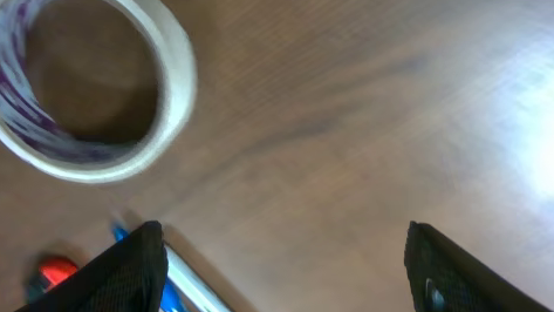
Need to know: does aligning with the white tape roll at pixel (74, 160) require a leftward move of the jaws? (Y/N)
Y
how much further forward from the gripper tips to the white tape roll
0.075 metres
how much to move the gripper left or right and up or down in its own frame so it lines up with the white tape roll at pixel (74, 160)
left 0.099 metres and down 0.026 metres
